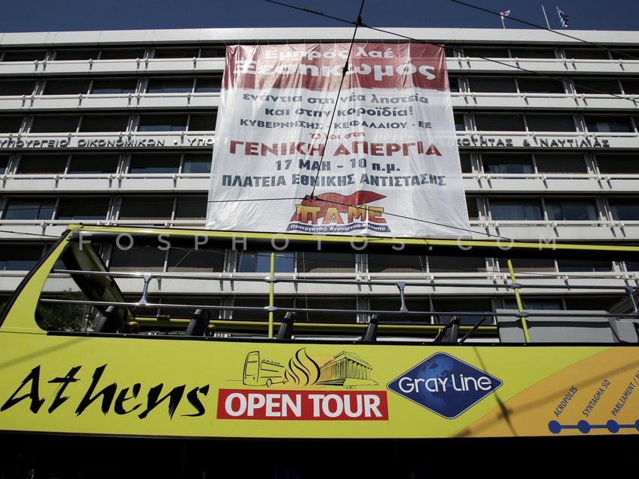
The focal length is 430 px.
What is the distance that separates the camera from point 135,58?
75.2 ft

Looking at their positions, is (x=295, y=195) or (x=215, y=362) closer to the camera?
(x=215, y=362)

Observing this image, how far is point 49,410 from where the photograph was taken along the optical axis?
376 cm

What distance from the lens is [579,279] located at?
18512 millimetres

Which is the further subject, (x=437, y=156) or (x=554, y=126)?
(x=554, y=126)

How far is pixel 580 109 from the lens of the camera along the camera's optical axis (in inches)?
846

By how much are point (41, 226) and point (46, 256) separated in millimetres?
16736

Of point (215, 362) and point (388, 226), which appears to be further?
point (388, 226)

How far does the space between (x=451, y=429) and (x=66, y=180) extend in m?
20.7

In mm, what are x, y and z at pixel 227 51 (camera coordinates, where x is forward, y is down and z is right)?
(11759, -5147, -2516)

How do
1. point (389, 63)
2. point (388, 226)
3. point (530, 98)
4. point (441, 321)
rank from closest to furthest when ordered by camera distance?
point (388, 226) < point (389, 63) < point (441, 321) < point (530, 98)

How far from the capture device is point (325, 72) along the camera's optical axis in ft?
37.5

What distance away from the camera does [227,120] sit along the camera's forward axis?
10502mm

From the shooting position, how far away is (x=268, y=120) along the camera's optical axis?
1061 centimetres

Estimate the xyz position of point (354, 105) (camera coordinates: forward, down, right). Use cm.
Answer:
(1094, -340, 90)

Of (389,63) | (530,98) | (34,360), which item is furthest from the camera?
(530,98)

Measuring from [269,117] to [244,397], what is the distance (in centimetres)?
804

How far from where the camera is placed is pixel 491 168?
20.8 metres

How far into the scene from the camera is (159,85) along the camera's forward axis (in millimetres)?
22573

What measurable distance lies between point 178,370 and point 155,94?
20.6 metres

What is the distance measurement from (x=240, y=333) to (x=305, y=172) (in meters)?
4.43

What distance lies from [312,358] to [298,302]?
44.6 feet

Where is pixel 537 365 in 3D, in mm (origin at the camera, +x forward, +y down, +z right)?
(4412, 1291, 2231)
